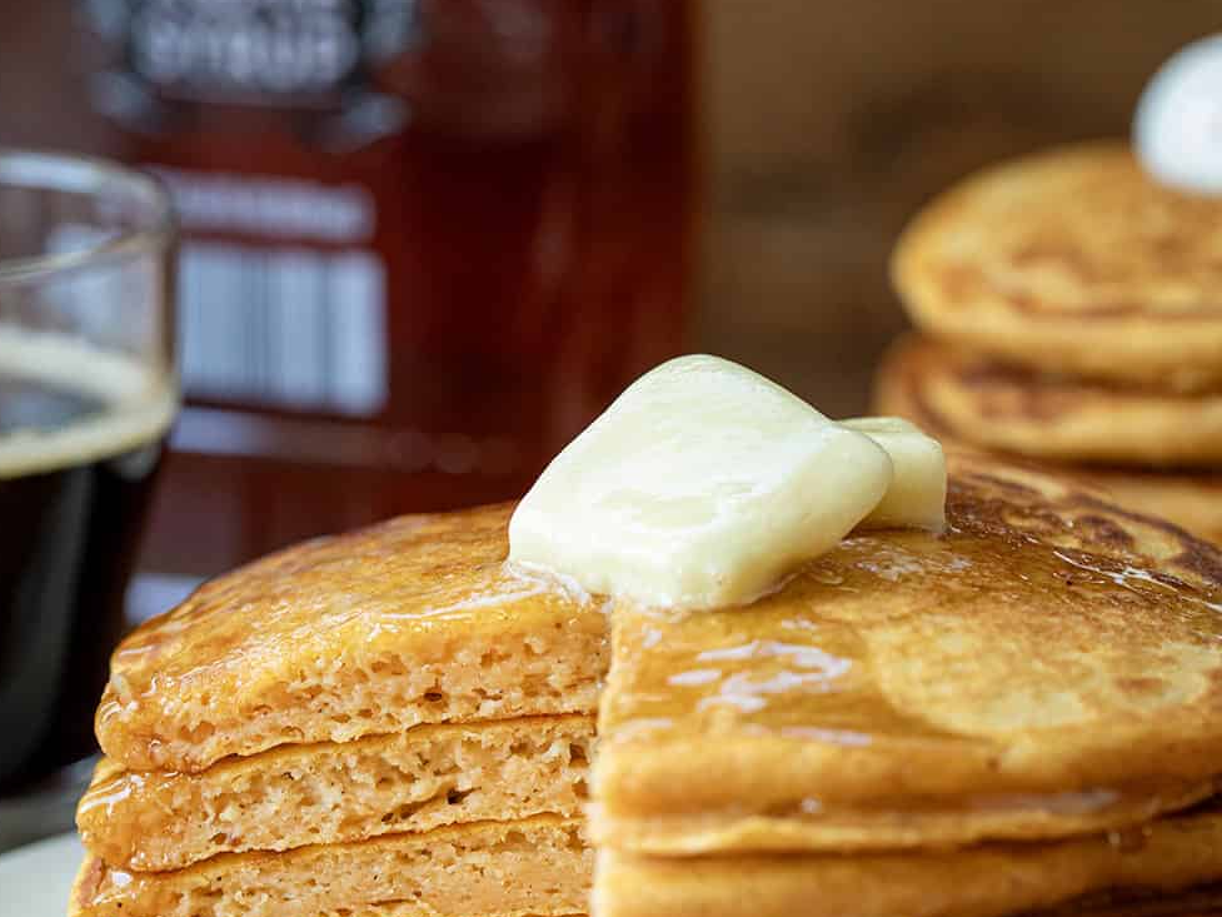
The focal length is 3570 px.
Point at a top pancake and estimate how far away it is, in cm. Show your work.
Pixel: (353, 646)
Edges: (105, 696), (597, 606)
Size in pixels = √((597 - 105)² + (696 - 606)²) = 500 px
True size ≈ 5.1 cm
Depth = focal length · true size / size in pixels = 3570 · 5.1 / 500 = 36.4 cm
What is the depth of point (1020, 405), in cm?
51.2
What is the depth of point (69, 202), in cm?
47.9
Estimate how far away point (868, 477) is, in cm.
34.4
